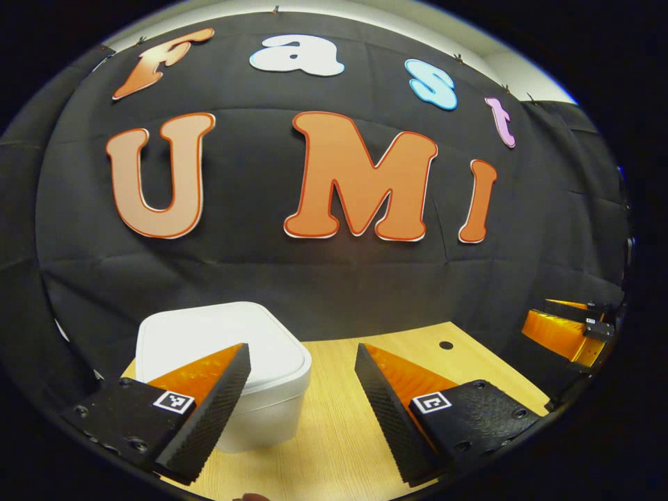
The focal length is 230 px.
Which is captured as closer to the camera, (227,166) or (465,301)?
(227,166)

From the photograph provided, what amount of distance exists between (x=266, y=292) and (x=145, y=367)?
15.03 inches

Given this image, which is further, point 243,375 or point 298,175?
point 298,175

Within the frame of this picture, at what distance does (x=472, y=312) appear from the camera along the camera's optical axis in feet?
2.87

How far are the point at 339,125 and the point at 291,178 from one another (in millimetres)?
168

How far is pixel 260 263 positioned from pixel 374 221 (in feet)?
0.93

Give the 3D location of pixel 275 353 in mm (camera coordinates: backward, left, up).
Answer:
(-239, 67, -144)

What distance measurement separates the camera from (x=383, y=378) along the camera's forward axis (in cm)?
10.0

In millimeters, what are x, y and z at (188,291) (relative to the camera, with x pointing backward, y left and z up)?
(-477, 370, -118)

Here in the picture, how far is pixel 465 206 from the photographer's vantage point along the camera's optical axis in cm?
59.9

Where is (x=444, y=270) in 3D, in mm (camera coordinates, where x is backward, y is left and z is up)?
(-679, -374, -70)

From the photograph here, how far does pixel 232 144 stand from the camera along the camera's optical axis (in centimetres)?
36.4

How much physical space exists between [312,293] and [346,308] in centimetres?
12.9

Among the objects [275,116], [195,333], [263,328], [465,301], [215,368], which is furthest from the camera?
[465,301]

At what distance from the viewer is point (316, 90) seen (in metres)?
0.37

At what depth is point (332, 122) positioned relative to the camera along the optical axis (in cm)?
39.7

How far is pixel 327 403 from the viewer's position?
1.369 feet

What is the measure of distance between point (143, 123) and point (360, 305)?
0.80 m

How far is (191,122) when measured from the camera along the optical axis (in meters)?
0.31

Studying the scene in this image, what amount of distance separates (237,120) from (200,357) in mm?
473

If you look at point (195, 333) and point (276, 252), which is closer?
point (195, 333)

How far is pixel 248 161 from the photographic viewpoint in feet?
1.27

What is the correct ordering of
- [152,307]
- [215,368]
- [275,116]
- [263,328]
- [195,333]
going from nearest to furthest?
[215,368] < [195,333] < [263,328] < [275,116] < [152,307]
